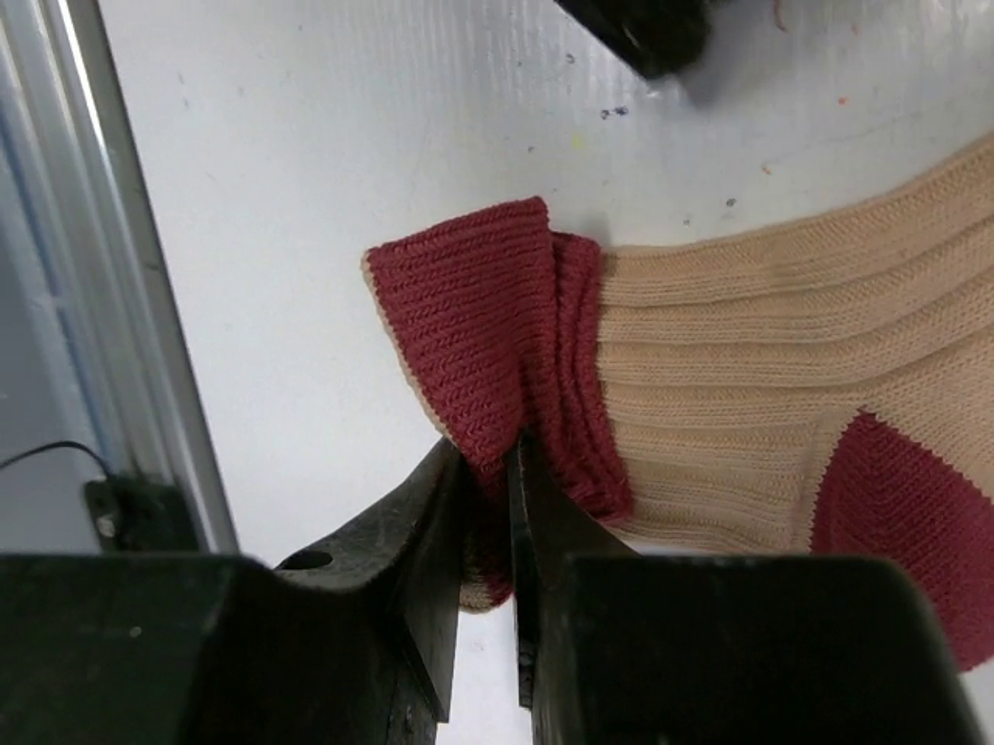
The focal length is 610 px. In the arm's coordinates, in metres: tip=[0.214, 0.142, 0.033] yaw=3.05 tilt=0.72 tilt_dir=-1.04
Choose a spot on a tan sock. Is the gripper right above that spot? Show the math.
Tan sock: at (730, 359)
Spot straight below the gripper: (533, 411)
Error right in the picture ≈ 0.052 m
Error up in the picture ≈ 0.025 m
Picture right, in the arm's axes = (cos(yaw), sin(yaw)) = (cos(3.05), sin(3.05)) = (-0.996, 0.091)
Picture up, in the arm's axes = (-sin(yaw), cos(yaw)) = (-0.091, -0.996)
Move = error right · picture right + error up · picture up = 0.052 · (-0.996, 0.091) + 0.025 · (-0.091, -0.996) = (-0.054, -0.020) m
Goal = tip + move = (0.214, 0.142) + (-0.054, -0.020) = (0.160, 0.122) m
Length of the move = √((-0.054)² + (-0.020)²) = 0.058 m
Lined up (within 0.02 m)? 0.058 ≥ 0.02, so no
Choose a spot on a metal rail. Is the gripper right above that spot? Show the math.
Metal rail: at (111, 233)
Spot straight below the gripper: (533, 411)
Error right in the picture ≈ -0.186 m
Error up in the picture ≈ 0.042 m
Picture right, in the arm's axes = (cos(yaw), sin(yaw)) = (cos(3.05), sin(3.05)) = (-0.996, 0.091)
Picture up, in the arm's axes = (-sin(yaw), cos(yaw)) = (-0.091, -0.996)
Move = error right · picture right + error up · picture up = -0.186 · (-0.996, 0.091) + 0.042 · (-0.091, -0.996) = (0.181, -0.059) m
Goal = tip + move = (0.214, 0.142) + (0.181, -0.059) = (0.395, 0.083) m
Length of the move = √(0.181² + (-0.059)²) = 0.190 m
Lined up (within 0.02 m)? 0.190 ≥ 0.02, so no
